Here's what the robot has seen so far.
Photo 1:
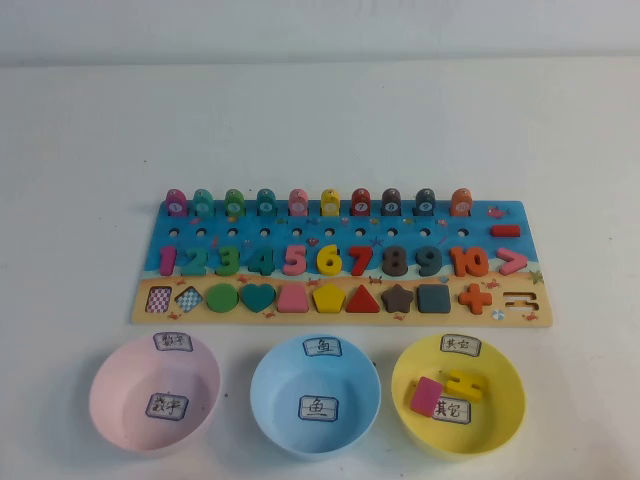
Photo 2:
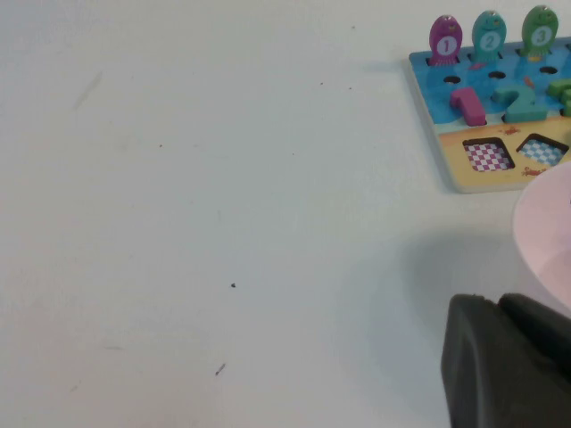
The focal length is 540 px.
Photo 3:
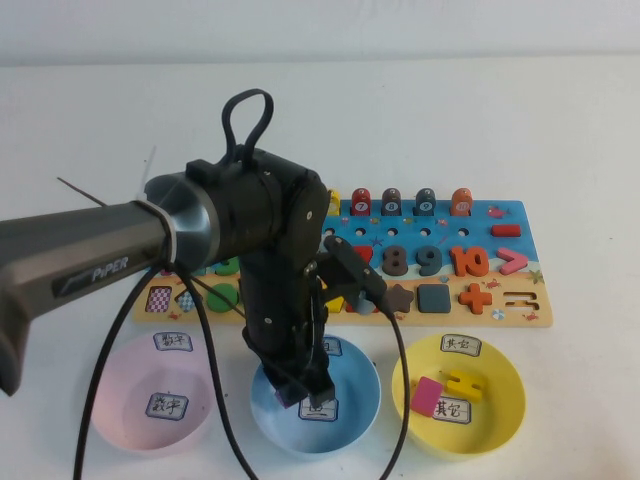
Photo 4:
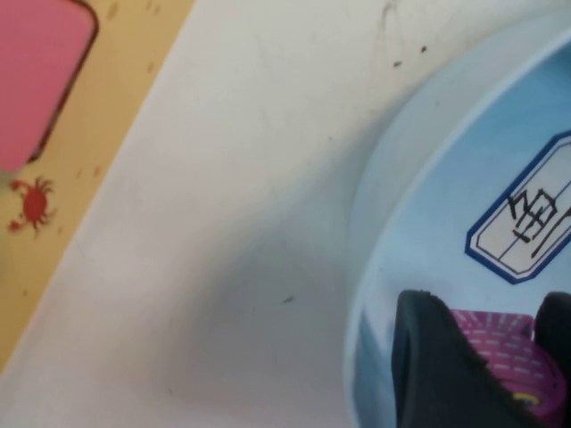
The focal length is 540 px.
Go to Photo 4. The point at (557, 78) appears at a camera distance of 4.6 in.
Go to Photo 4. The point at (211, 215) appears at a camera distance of 5.2 in.
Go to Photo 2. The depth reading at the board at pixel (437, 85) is 16.1 in.
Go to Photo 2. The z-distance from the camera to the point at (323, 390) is 9.2 in.
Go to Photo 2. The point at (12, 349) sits 10.6 in from the camera.
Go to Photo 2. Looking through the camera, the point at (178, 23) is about 22.4 in away.
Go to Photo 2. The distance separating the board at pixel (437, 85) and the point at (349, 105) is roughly 2.7 in.
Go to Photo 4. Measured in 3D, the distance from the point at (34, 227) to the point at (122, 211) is 0.8 in.
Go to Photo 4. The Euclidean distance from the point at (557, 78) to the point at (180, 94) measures 3.2 in.
